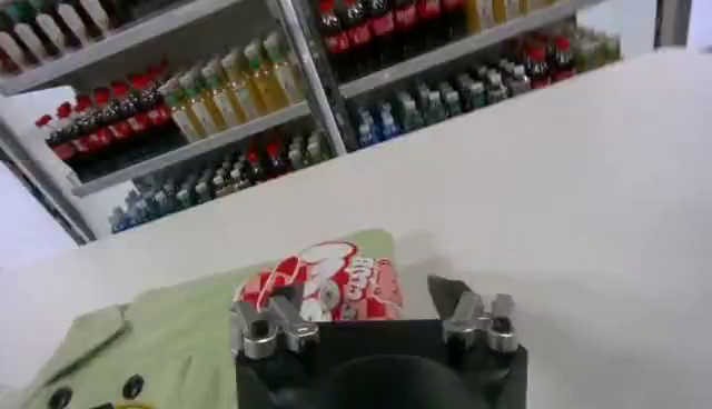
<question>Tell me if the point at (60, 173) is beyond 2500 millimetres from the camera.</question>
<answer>No.</answer>
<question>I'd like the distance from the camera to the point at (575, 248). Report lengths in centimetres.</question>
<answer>24.4 centimetres.</answer>
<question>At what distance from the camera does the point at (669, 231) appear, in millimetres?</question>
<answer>230 millimetres.</answer>
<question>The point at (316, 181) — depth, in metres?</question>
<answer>0.470 metres.</answer>
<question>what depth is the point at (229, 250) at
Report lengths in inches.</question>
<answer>15.6 inches.</answer>
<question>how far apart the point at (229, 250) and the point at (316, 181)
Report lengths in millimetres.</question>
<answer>138 millimetres.</answer>
